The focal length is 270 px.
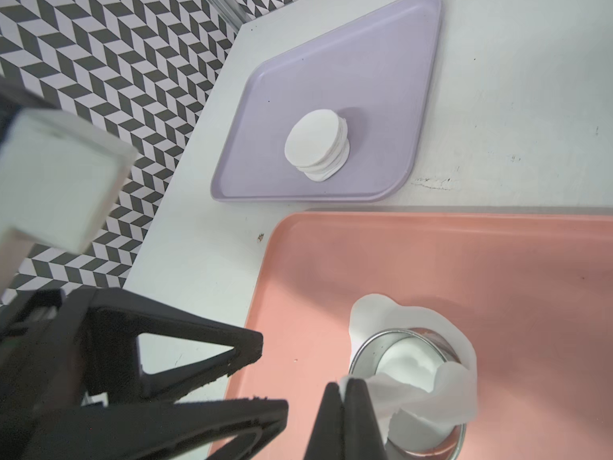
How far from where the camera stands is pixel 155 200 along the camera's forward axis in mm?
574

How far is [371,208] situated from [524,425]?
0.162m

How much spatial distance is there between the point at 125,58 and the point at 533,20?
0.600 m

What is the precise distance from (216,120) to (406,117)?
0.363 meters

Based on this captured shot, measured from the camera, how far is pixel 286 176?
31.1 cm

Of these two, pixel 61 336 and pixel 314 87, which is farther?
pixel 314 87

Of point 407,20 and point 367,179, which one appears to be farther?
point 407,20

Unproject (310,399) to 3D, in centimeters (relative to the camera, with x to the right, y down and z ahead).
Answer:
(0.4, 12.3, 20.6)

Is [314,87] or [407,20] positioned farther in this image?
[314,87]

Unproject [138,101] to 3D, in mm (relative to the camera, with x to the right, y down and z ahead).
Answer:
(-317, -227, 533)

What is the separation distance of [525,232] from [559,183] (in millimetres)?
36

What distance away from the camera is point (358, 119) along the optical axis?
10.81 inches

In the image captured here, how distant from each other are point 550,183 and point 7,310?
0.283 metres

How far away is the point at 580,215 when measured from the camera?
0.463 feet

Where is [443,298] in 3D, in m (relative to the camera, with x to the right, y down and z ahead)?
(0.093, 0.043, 0.174)

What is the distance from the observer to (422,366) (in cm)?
16.0

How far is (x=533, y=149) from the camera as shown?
0.172 metres

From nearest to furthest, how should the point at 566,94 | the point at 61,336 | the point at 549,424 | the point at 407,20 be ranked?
the point at 61,336
the point at 549,424
the point at 566,94
the point at 407,20

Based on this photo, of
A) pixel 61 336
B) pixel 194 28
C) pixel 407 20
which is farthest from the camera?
pixel 194 28

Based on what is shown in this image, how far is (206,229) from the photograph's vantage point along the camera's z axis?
384mm

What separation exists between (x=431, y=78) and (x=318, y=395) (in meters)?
0.270

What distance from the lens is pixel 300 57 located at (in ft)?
1.254

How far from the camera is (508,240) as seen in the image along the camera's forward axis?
16.2 cm
